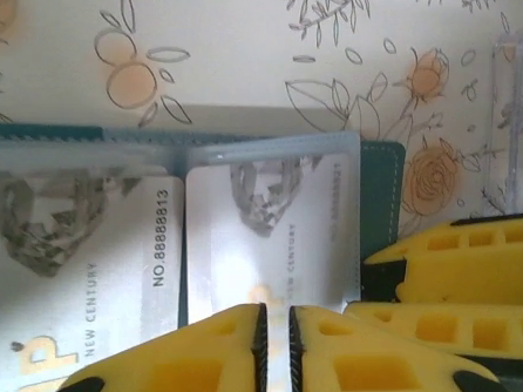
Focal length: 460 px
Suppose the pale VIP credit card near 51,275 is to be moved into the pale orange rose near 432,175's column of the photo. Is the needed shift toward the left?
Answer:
no
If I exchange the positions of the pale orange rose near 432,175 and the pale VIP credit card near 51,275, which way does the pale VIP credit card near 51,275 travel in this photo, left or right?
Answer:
right
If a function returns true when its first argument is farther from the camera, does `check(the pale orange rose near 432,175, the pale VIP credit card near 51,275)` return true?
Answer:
yes
